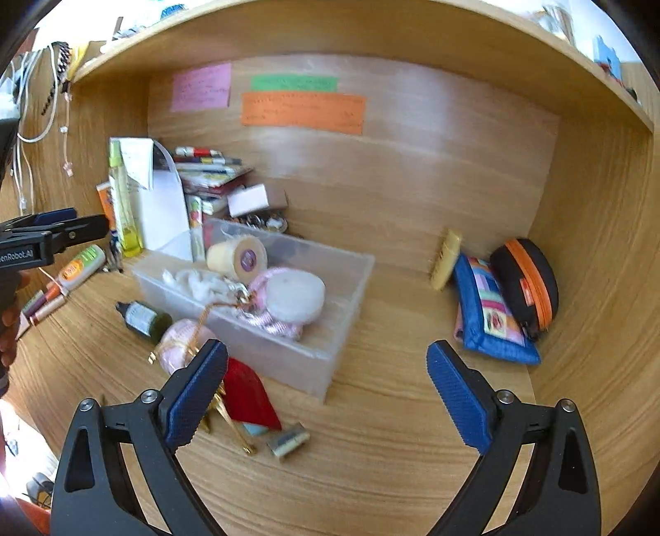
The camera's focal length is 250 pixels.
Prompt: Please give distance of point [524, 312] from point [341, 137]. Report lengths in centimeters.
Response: The Euclidean distance from point [524, 312] to point [341, 137] measures 35.8 cm.

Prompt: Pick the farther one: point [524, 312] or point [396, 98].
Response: For point [524, 312] versus point [396, 98], the deeper object is point [396, 98].

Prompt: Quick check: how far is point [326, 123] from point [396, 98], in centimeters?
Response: The Euclidean distance from point [326, 123] to point [396, 98] measures 11.5 cm.

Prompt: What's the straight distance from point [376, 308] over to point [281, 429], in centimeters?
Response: A straight line from point [376, 308] to point [281, 429] would be 21.1 cm long.

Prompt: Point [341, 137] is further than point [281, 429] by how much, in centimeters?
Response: The distance from the camera to point [341, 137] exceeds that to point [281, 429] by 15.7 cm.

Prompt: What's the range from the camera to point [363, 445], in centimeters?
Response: As far as I can tell, point [363, 445] is 19.0 cm from the camera.

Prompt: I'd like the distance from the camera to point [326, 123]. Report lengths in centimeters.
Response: The depth of point [326, 123] is 34.7 cm.

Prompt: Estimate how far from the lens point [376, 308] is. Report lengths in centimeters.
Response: The camera sees point [376, 308] at a depth of 35.1 cm.

